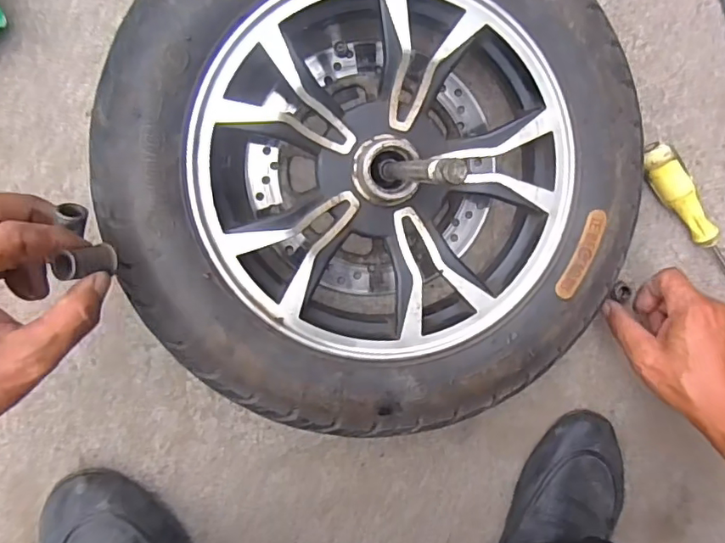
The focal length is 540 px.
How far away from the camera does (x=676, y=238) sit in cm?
50.2

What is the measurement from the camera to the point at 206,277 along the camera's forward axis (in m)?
0.365

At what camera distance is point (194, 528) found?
506 millimetres

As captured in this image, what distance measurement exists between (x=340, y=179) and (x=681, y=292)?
0.288m

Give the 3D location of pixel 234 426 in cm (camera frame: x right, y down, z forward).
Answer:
(-11.1, 13.4, 49.1)

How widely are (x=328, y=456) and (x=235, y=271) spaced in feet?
0.722

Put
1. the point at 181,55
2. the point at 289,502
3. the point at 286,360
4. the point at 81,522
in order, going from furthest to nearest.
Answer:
the point at 289,502 → the point at 81,522 → the point at 286,360 → the point at 181,55

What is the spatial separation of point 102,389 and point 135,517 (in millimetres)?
106

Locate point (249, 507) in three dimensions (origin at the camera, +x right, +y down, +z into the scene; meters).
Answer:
(-0.100, 0.209, 0.507)

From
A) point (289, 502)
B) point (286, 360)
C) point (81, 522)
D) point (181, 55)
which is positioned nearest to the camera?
point (181, 55)

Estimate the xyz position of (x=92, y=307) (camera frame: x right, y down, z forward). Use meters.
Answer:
(-0.153, 0.019, 0.319)

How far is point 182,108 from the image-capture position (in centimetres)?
34.4

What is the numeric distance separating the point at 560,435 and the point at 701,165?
28.9 cm

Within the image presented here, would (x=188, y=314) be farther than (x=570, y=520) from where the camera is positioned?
No

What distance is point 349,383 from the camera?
38.8cm

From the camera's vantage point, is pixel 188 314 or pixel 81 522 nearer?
pixel 188 314

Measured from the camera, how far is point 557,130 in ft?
1.241

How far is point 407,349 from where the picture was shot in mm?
391

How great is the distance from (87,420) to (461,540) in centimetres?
35.5

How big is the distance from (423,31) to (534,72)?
10.1cm

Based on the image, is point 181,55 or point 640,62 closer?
point 181,55

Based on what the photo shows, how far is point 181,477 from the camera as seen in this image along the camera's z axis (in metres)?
0.496

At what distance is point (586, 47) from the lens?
1.182 ft
